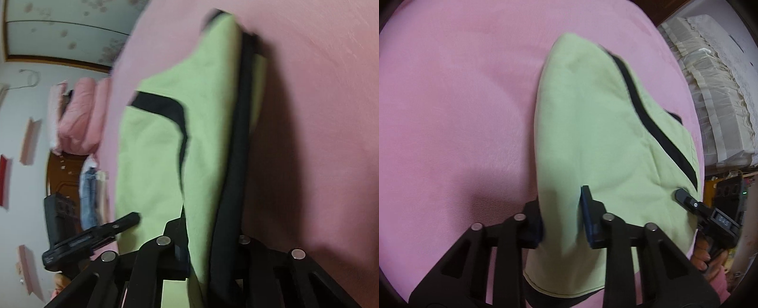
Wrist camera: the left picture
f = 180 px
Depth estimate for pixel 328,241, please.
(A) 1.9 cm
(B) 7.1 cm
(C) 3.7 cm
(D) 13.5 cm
(B) 7.1 cm

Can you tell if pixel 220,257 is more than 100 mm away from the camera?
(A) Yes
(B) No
(B) No

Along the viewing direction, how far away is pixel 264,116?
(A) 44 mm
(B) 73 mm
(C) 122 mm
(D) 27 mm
(C) 122 mm

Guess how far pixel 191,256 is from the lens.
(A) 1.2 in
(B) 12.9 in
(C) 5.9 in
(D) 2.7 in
(D) 2.7 in

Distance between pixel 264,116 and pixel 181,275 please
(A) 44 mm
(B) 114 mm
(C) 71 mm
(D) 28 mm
(B) 114 mm

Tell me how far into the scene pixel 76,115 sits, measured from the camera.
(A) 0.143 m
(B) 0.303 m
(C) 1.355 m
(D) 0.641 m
(C) 1.355 m

